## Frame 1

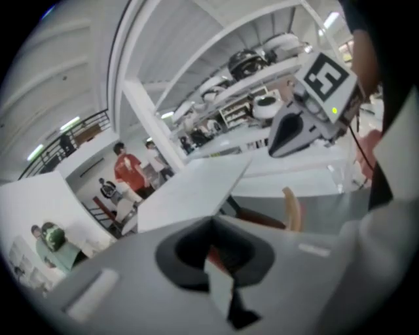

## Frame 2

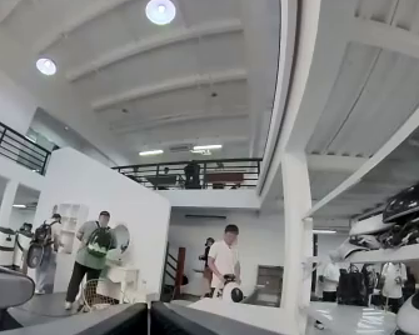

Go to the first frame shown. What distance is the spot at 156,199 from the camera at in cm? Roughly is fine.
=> Roughly 65 cm.
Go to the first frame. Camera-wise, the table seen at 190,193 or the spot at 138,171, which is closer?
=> That's the table seen at 190,193.
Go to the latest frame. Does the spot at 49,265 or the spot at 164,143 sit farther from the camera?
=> The spot at 164,143 is the more distant one.
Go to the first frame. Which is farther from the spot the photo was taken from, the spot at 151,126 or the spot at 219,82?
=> The spot at 151,126 is farther.
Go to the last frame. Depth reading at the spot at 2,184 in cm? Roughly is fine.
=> The camera is 300 cm from the spot at 2,184.
